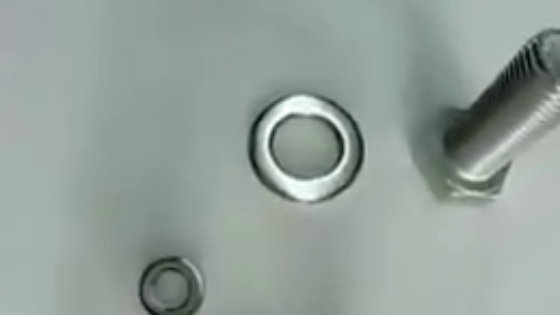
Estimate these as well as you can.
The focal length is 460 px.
The width across the washer at (295, 188) works out to 1.4 inches.
In the comparison between the large bolt at (550, 80) and the washer at (295, 188), the closer to the camera is the large bolt.
